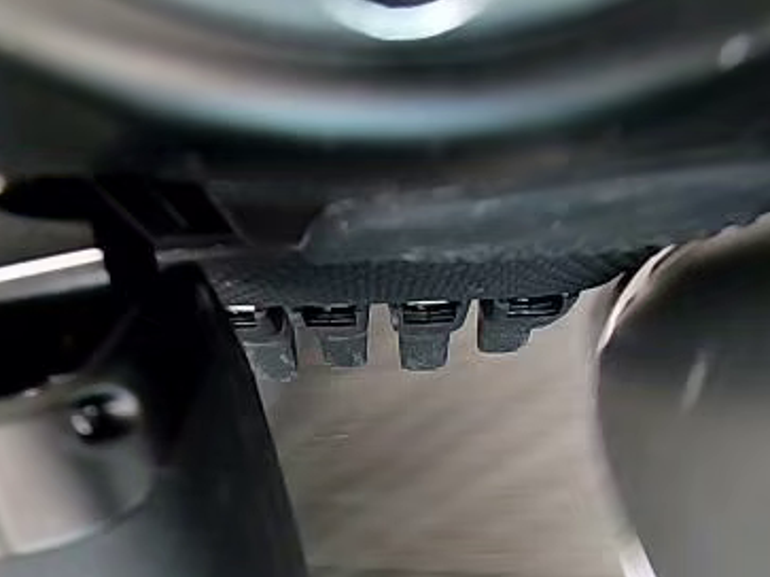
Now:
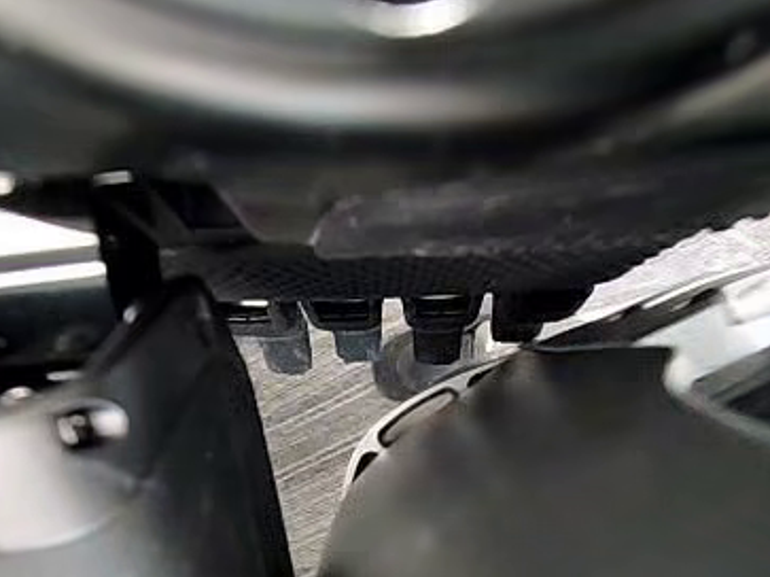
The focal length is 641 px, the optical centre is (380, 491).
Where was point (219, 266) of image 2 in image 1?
on the gripper
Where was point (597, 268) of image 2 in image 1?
on the gripper
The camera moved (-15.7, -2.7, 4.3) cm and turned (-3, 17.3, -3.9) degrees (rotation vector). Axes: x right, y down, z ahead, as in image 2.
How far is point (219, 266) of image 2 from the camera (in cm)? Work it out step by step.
Same point in image 1: it moves with the camera, so can't triangulate
Estimated depth ≈ 7.6 cm
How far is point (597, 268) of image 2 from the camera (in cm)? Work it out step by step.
Same point in image 1: it moves with the camera, so can't triangulate
Estimated depth ≈ 8.6 cm
